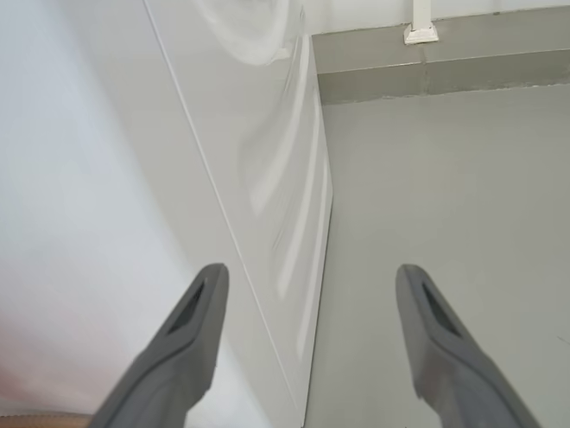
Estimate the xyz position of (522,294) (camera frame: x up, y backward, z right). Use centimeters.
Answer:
(-10.1, -51.5, 29.8)

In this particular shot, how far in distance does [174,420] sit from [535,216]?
0.661 metres

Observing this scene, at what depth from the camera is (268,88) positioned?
13.70 inches

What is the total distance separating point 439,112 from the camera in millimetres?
855

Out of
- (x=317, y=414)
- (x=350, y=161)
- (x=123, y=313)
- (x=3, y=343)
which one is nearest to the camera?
(x=123, y=313)

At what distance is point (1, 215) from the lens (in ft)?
0.645

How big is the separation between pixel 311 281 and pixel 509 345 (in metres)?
0.237

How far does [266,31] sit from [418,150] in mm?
507

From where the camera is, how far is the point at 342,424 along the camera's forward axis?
17.54 inches

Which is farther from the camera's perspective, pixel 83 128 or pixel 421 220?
pixel 421 220

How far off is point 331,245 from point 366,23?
2.157ft

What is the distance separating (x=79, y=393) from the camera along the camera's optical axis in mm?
334

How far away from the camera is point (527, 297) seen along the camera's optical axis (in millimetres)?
510

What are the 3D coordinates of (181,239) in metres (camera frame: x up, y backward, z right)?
(-0.012, -0.204, -0.049)

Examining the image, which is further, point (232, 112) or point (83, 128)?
point (232, 112)

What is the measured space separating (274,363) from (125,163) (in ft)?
0.769

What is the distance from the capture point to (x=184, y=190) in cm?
20.6

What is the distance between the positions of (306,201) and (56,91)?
0.352 m

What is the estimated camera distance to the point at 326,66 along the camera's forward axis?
0.953m

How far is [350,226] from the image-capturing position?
668 mm

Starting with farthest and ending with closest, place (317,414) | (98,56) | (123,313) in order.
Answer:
1. (317,414)
2. (123,313)
3. (98,56)

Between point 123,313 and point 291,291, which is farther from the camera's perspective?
point 291,291

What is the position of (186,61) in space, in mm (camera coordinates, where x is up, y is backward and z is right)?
(76, -208, -49)
